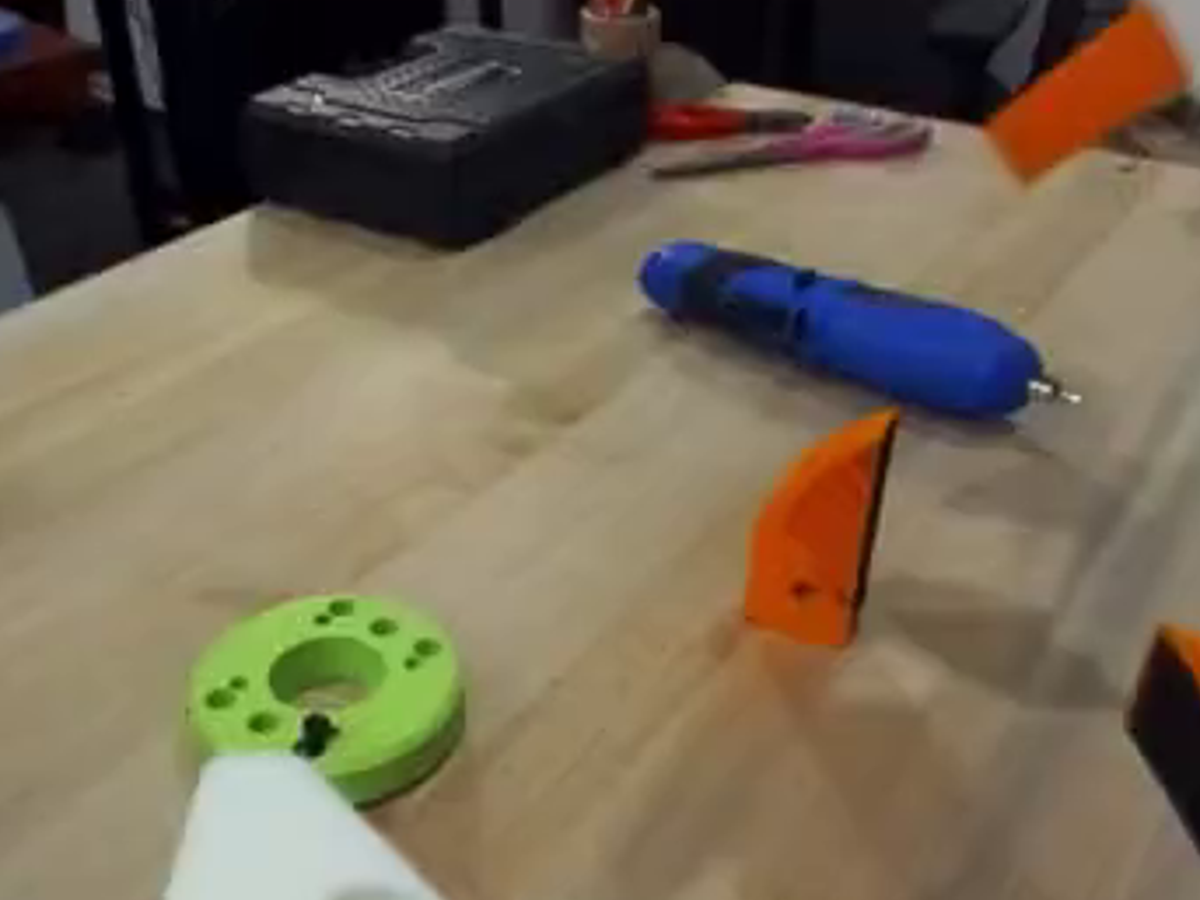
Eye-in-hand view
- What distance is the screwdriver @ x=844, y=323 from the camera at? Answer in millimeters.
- 585 millimeters.
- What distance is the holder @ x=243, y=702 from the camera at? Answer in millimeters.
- 404 millimeters.
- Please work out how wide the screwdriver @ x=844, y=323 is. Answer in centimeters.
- 4.4 centimeters.
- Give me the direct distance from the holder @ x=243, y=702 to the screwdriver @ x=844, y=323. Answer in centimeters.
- 33.8 centimeters.
